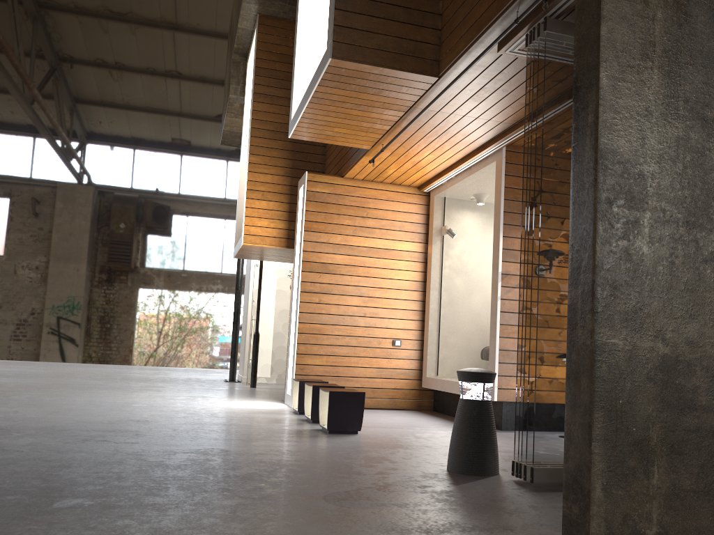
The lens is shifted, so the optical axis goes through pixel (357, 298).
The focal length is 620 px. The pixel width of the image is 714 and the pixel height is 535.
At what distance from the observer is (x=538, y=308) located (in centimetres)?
385

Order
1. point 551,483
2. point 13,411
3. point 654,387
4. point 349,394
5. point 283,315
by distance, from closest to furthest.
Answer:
point 654,387 → point 551,483 → point 349,394 → point 13,411 → point 283,315

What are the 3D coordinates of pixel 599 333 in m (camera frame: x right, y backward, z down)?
(0.79, -2.02, 0.11)

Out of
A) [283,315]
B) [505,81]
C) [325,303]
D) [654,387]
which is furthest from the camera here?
[283,315]

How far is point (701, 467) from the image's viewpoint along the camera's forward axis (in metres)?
2.09

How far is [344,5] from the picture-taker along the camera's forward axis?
4.95 metres

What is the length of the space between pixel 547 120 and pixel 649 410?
8.02ft

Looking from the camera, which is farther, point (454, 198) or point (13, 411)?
point (454, 198)

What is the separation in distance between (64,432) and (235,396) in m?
4.32

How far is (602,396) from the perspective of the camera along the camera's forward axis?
2.01 m

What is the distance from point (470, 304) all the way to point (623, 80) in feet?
21.1

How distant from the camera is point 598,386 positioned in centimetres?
201

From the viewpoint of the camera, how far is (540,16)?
4.02 meters

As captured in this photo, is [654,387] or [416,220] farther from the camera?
[416,220]

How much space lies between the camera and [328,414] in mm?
5607

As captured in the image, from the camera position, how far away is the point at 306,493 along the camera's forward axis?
10.8 feet

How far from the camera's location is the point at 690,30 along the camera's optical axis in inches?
86.9

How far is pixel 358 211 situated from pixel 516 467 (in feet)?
16.4

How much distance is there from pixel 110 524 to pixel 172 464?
1328 millimetres

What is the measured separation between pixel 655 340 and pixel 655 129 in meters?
0.73

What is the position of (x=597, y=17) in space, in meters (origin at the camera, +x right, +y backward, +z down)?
(0.83, -2.12, -0.96)

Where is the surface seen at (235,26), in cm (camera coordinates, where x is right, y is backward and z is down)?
(-207, -1051, -463)

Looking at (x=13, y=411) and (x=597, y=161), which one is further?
(x=13, y=411)
